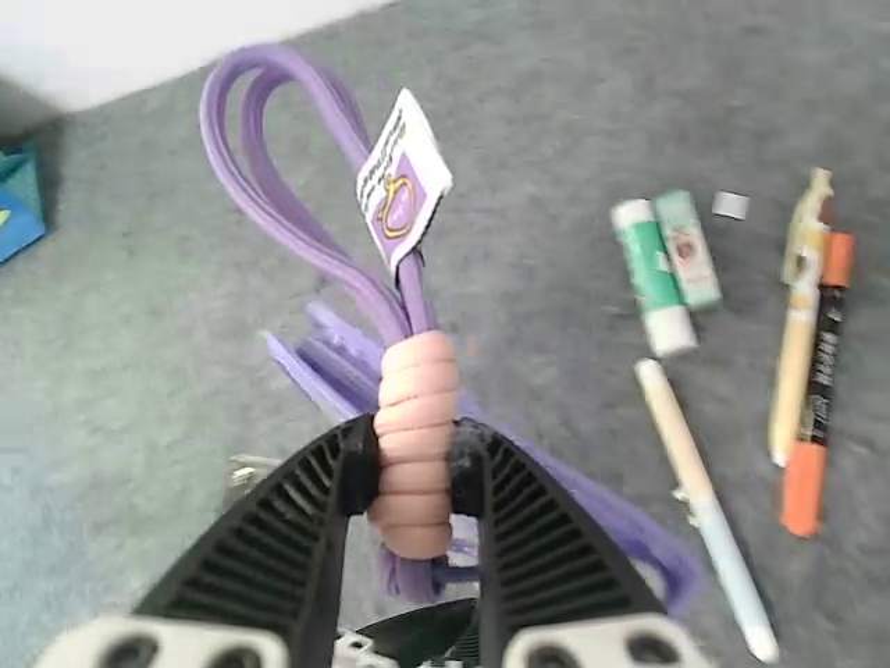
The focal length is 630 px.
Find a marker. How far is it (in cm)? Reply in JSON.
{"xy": [801, 490], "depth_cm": 27.6}
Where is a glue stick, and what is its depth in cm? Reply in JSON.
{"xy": [665, 316], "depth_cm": 30.0}
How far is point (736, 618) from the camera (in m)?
0.285
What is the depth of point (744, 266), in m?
0.307
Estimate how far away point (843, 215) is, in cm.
29.2
